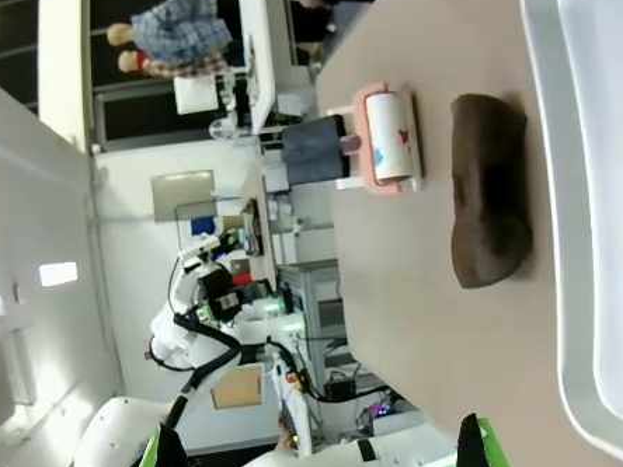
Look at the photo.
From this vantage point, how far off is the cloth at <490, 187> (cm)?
42.1 centimeters
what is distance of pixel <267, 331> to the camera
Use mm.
2389 millimeters
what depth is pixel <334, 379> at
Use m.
2.434 meters
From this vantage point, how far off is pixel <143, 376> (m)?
5.766 meters
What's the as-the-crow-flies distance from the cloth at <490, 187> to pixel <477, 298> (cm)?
15.2 centimeters
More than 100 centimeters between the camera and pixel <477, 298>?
No
